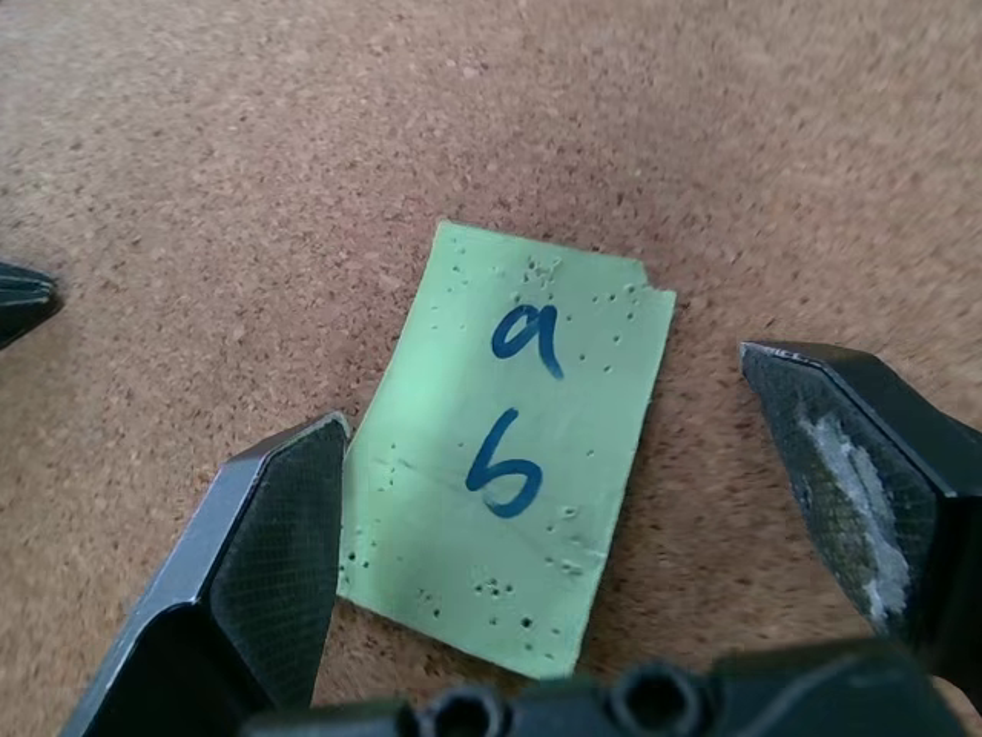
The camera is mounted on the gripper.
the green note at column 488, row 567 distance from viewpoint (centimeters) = 10.6
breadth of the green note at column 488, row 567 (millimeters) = 53
